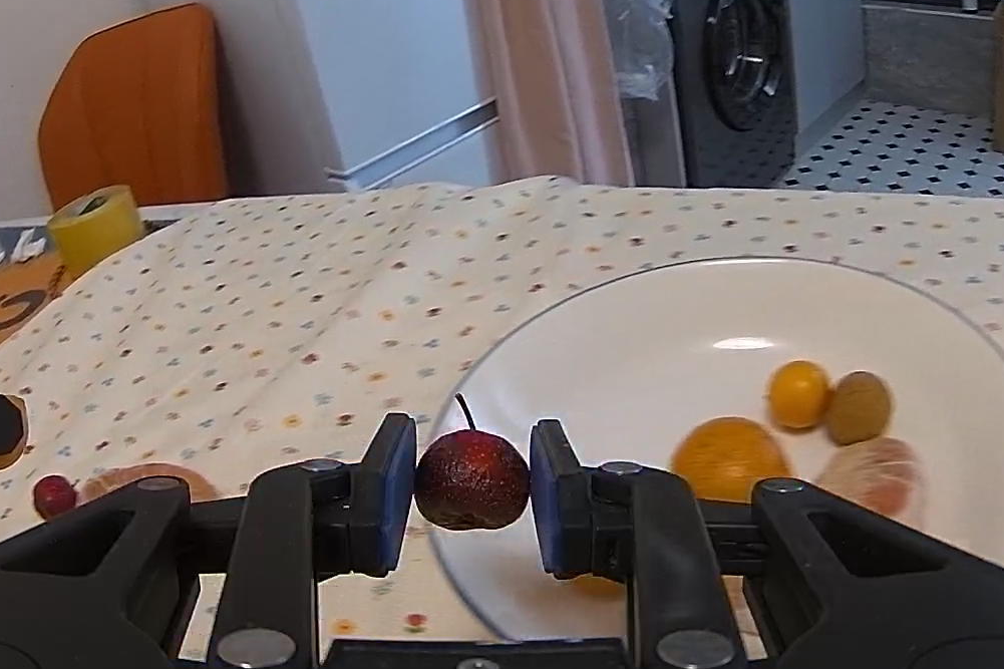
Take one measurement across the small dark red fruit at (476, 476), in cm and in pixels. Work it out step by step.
Physical span ≈ 1.9 cm
Edge pixels: (445, 528), (501, 437)
Span in pixels = sqrt((501 - 445)^2 + (528 - 437)^2) = 107 px
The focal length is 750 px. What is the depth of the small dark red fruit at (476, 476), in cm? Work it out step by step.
Distance from the camera = focal length * physical span / span in pixels = 750 * 1.9 / 107 = 13.3 cm
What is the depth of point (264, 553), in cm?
7.3
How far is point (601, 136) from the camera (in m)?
1.34
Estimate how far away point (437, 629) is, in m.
0.22
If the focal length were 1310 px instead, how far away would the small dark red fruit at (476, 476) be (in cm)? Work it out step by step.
Distance from the camera = focal length * physical span / span in pixels = 1310 * 1.9 / 107 = 23.3 cm
